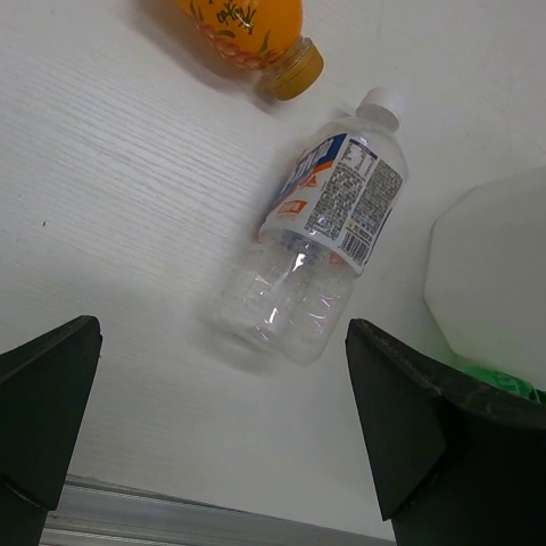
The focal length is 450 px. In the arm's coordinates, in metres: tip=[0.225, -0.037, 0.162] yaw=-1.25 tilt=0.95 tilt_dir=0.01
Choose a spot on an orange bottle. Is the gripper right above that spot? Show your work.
Orange bottle: pixel (246, 27)
Spot straight below the gripper: (138, 302)
Offset right in the picture: about 0.049 m
Offset up in the picture: about 0.158 m
Picture right, in the arm's axes = (cos(yaw), sin(yaw)) = (cos(-1.25), sin(-1.25)) = (0.315, -0.949)
Picture up, in the arm's axes = (-sin(yaw), cos(yaw)) = (0.949, 0.315)
Move = offset right * picture right + offset up * picture up = 0.049 * (0.315, -0.949) + 0.158 * (0.949, 0.315) = (0.165, 0.003) m
New position = tip + move = (0.225, -0.037) + (0.165, 0.003) = (0.390, -0.034) m
Length of the move = sqrt(0.165^2 + 0.003^2) = 0.165 m
Lined up (within 0.02 m)? 0.165 >= 0.02, so no
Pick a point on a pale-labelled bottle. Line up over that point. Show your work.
Pale-labelled bottle: pixel (320, 245)
Spot straight below the gripper: (138, 302)
Offset right in the picture: about 0.095 m
Offset up in the picture: about 0.035 m
Picture right, in the arm's axes = (cos(yaw), sin(yaw)) = (cos(-1.25), sin(-1.25)) = (0.315, -0.949)
Picture up, in the arm's axes = (-sin(yaw), cos(yaw)) = (0.949, 0.315)
Move = offset right * picture right + offset up * picture up = 0.095 * (0.315, -0.949) + 0.035 * (0.949, 0.315) = (0.063, -0.079) m
New position = tip + move = (0.225, -0.037) + (0.063, -0.079) = (0.288, -0.116) m
Length of the move = sqrt(0.063^2 + (-0.079)^2) = 0.101 m
Lined up already (within 0.02 m)? 0.101 >= 0.02, so no
